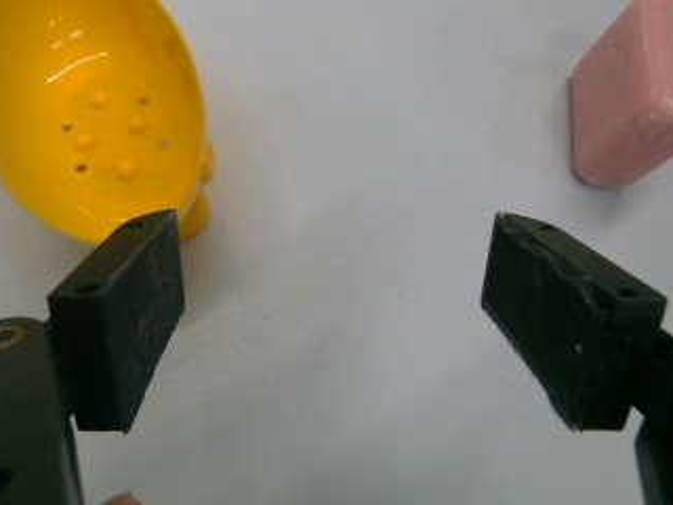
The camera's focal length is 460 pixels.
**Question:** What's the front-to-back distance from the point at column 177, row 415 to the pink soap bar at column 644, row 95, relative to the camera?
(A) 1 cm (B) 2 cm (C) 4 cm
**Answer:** (C) 4 cm

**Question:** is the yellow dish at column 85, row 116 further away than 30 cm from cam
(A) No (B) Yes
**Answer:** (A) No

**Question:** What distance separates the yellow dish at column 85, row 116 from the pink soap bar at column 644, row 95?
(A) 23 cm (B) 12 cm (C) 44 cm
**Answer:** (A) 23 cm

